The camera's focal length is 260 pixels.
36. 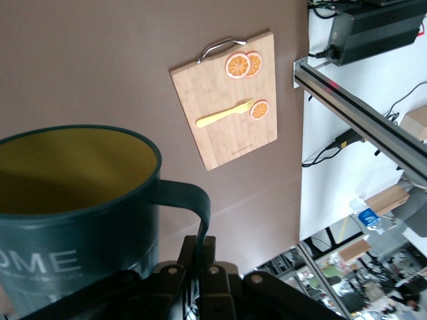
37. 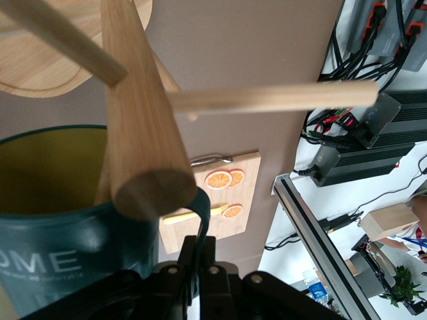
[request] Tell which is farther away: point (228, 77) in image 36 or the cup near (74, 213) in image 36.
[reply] point (228, 77) in image 36
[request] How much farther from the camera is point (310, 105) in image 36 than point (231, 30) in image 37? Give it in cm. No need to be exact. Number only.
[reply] 44
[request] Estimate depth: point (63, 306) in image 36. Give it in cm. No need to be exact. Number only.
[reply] 9
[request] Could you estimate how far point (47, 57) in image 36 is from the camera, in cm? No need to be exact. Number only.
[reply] 44
